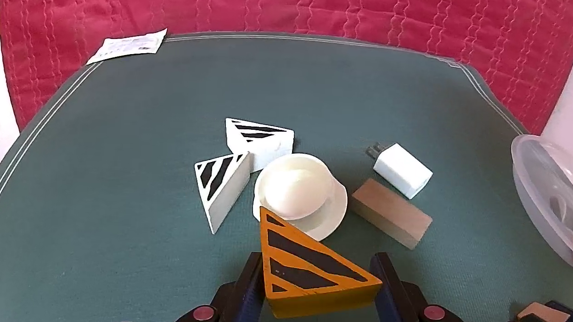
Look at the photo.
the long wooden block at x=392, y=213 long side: 5.8 centimeters
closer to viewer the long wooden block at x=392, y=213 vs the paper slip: the long wooden block
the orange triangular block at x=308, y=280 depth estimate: 9.8 centimeters
